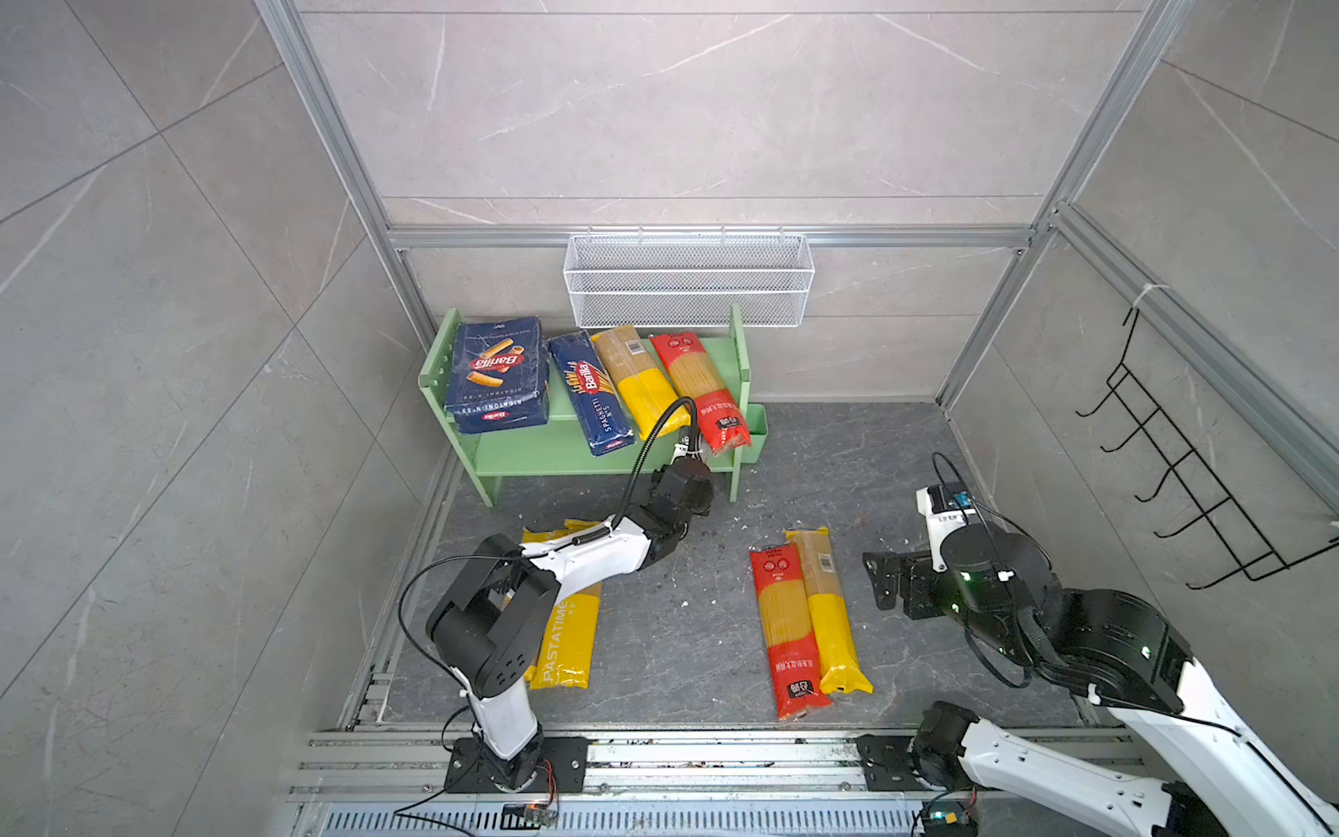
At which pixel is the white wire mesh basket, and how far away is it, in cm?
(604, 289), 95.2 cm
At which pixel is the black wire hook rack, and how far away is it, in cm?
(1259, 559), 59.1 cm
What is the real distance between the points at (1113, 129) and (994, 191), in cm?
16.5
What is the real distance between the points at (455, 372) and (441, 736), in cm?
54.9
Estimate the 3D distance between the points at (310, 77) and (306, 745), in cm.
98.9
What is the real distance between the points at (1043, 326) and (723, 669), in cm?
85.9
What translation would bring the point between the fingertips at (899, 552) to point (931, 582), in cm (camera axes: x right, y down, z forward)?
-1.0, 1.1, -10.3
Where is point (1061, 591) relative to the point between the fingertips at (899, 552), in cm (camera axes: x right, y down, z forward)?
5.1, -1.0, -20.8
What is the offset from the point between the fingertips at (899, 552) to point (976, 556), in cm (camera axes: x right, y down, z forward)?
-2.6, -4.1, -21.4
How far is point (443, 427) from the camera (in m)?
0.839
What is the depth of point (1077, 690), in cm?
40.2
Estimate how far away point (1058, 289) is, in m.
0.966
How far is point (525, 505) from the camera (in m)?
1.054
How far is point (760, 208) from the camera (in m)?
0.907
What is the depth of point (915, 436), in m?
1.167
